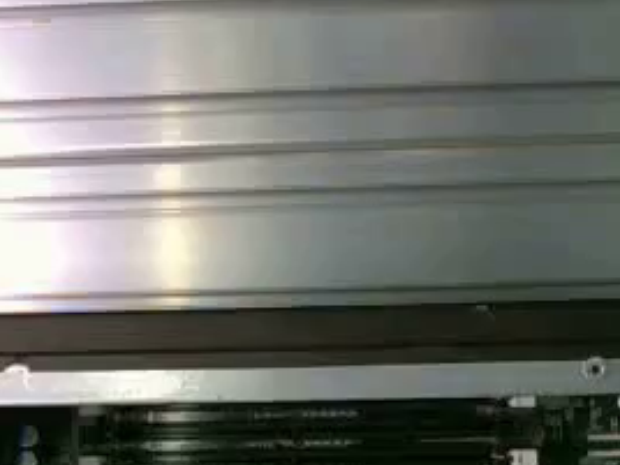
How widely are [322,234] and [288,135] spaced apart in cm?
4.3

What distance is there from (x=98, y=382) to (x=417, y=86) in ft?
0.724

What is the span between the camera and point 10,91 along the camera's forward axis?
38.9 cm

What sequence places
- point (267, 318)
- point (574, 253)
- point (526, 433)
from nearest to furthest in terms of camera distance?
1. point (267, 318)
2. point (526, 433)
3. point (574, 253)

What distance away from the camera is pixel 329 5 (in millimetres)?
378

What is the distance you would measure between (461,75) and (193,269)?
133mm

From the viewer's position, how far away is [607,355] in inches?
6.85

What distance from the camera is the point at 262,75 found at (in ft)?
1.238

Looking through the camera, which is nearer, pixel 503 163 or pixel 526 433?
pixel 526 433

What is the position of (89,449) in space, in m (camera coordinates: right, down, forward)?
(-0.075, 0.074, 0.318)

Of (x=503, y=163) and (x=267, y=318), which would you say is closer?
(x=267, y=318)

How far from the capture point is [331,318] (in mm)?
181

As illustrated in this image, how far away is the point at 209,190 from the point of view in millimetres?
374

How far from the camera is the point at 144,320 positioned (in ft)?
0.608

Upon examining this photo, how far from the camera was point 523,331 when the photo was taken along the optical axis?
6.96 inches

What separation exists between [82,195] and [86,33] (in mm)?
68

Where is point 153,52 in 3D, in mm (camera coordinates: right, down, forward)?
(-63, -74, 384)

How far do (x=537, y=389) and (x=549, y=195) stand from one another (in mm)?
194

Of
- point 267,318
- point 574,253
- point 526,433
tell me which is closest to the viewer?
point 267,318

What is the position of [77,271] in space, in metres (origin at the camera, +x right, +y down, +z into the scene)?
(-0.093, 0.016, 0.377)

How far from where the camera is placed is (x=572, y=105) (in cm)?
36.0

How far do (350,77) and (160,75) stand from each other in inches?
3.06
